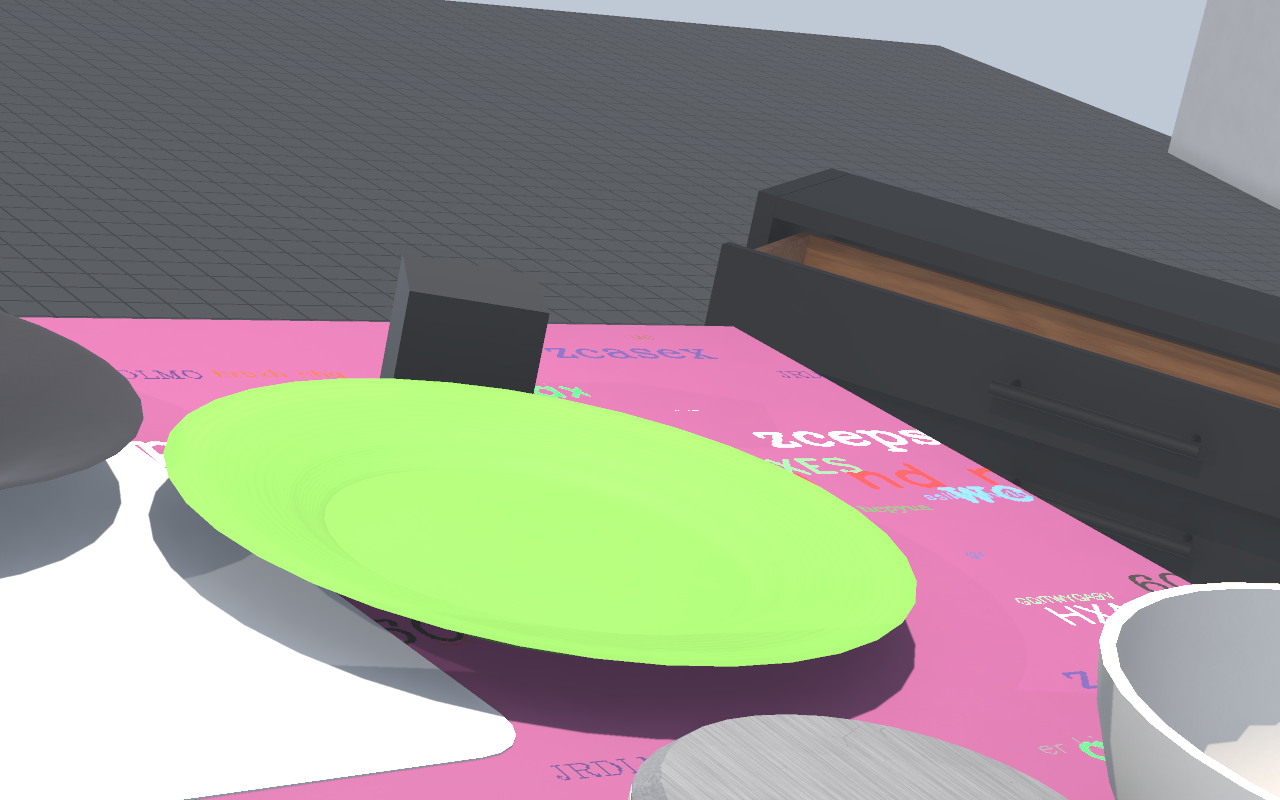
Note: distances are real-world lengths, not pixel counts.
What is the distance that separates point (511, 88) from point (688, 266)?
113.1cm

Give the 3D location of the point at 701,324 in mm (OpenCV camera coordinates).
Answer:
(83, -101, 3784)

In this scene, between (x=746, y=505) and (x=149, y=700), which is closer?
(x=149, y=700)

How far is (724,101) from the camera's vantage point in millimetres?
5414

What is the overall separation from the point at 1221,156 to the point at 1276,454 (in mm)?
3809

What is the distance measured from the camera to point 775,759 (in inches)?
18.49

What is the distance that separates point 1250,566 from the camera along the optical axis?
2100 millimetres

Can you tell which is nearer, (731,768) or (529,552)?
(731,768)

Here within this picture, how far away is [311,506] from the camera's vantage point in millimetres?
627

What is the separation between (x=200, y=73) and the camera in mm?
4684

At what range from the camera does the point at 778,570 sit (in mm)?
642

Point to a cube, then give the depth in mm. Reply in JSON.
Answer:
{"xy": [465, 325], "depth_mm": 706}

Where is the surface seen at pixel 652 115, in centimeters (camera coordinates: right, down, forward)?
(2.3, -51.8, 513.1)

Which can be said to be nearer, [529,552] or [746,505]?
[529,552]

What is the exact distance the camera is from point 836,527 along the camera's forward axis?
2.178 feet

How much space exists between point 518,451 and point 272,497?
0.292 feet

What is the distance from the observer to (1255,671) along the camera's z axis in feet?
1.815

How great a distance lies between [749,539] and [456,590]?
0.291 ft
